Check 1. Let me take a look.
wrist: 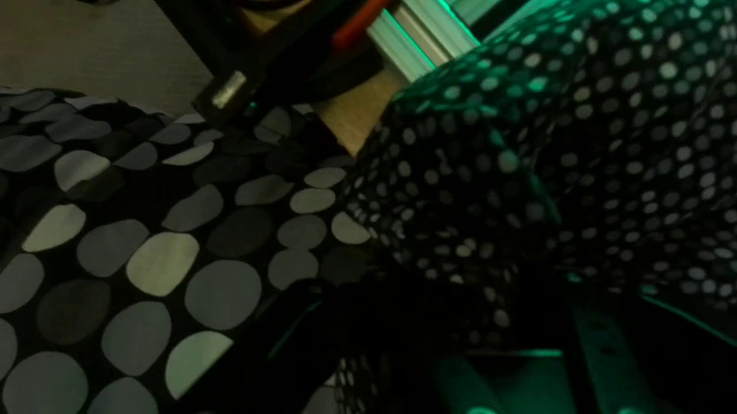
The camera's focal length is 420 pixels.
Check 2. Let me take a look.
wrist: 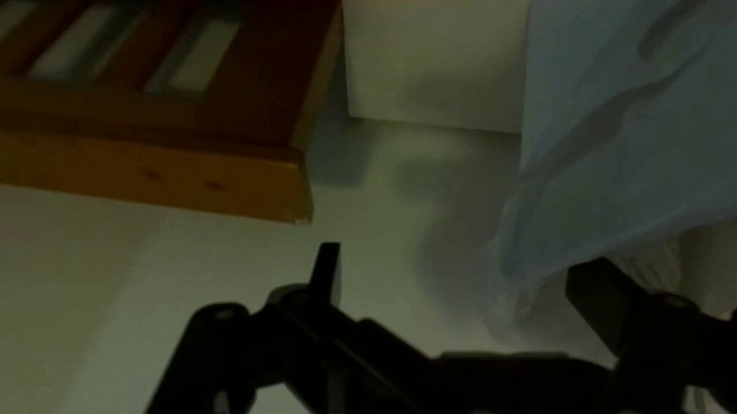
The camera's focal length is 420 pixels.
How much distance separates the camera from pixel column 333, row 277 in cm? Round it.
approximately 13 centimeters
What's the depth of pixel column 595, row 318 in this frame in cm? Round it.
approximately 14 centimeters
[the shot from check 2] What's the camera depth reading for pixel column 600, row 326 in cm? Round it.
approximately 14 centimeters
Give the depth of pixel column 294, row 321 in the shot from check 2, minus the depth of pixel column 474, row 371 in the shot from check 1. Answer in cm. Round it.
3 centimeters
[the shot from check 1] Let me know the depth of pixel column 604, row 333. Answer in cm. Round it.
approximately 9 centimeters
